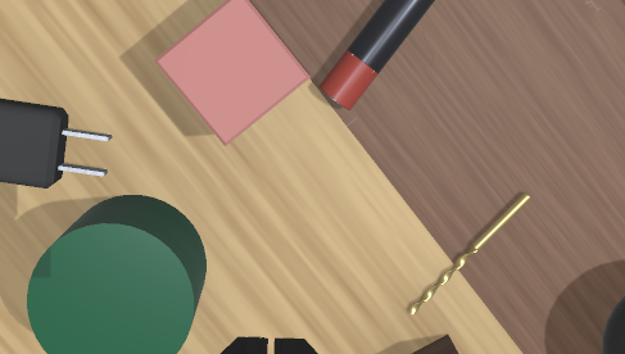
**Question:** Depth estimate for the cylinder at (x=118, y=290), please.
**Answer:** 29.4 centimeters

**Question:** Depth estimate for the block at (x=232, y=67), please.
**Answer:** 29.5 centimeters

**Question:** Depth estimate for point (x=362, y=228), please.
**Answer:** 34.2 centimeters

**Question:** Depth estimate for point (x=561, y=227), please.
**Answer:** 34.6 centimeters

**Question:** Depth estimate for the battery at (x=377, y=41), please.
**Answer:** 31.8 centimeters

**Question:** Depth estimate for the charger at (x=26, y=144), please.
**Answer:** 31.6 centimeters

